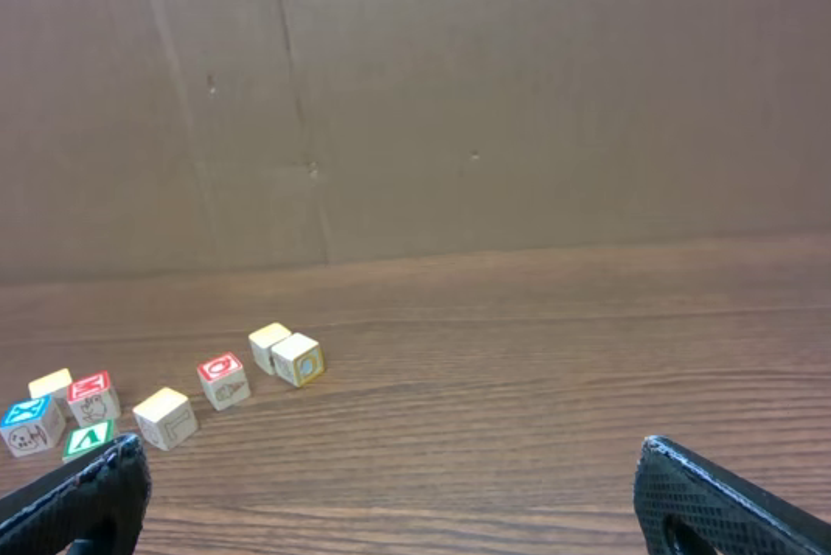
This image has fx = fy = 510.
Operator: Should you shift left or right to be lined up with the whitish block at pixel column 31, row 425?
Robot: left
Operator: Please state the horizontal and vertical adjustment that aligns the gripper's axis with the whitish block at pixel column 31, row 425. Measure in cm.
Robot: left 27.1 centimeters and down 18.7 centimeters
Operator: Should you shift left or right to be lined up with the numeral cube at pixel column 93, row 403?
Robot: left
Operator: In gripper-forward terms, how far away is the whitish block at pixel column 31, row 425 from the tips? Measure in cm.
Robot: 22.3 centimeters
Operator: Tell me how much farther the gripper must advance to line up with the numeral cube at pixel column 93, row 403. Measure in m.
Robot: 0.249 meters
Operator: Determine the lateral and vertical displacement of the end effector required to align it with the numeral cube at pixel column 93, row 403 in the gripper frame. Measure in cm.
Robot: left 23.7 centimeters and down 18.6 centimeters
